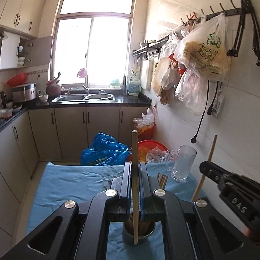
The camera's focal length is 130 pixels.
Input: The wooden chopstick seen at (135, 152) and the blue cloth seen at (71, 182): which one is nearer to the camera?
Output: the wooden chopstick
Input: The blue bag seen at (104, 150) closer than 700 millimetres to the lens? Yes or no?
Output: no
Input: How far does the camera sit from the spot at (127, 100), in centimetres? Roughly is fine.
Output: 154 centimetres
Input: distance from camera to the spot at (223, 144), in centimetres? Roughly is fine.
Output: 53 centimetres
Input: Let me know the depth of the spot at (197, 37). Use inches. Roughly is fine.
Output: 16 inches
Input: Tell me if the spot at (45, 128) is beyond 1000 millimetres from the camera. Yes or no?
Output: yes
